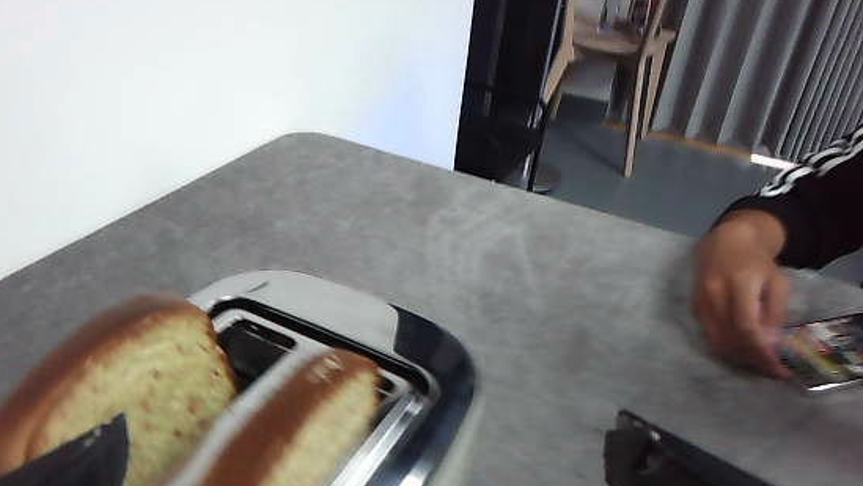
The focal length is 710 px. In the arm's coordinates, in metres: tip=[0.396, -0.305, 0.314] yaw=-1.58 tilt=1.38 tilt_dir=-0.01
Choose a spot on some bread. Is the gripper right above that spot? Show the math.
Bread: pixel (148, 362)
Going straight down, the gripper lands: below the image
Gap right in the image ≈ -0.085 m
Gap up in the image ≈ 0.124 m
Image right, in the arm's axes = (cos(yaw), sin(yaw)) = (cos(-1.58), sin(-1.58)) = (-0.009, -1.000)
Image up, in the arm's axes = (-sin(yaw), cos(yaw)) = (1.000, -0.009)
Move = gap right × image right + gap up × image up = -0.085 × (-0.009, -1.000) + 0.124 × (1.000, -0.009) = (0.125, 0.084) m
Target = tip + move = (0.396, -0.305) + (0.125, 0.084) = (0.521, -0.221) m
Distance to move = √(0.125² + 0.084²) = 0.151 m
Lined up (within 0.02 m)? 0.151 ≥ 0.02, so no
